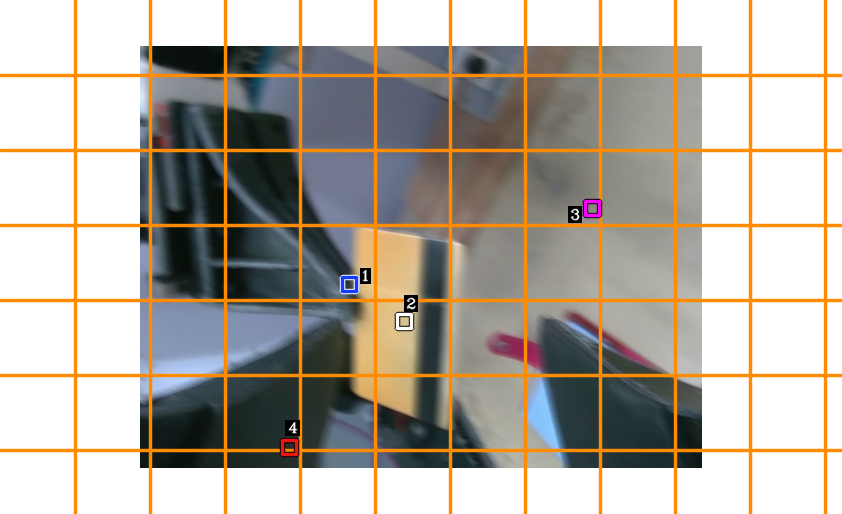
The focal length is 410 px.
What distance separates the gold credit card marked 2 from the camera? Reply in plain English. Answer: 7.0 inches from the camera.
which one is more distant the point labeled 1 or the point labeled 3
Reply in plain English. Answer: It would be the point labeled 3.
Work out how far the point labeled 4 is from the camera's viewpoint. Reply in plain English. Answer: 3.8 inches from the camera.
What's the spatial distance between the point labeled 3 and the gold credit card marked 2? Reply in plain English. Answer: Roughly 9.2 inches in a straight line.
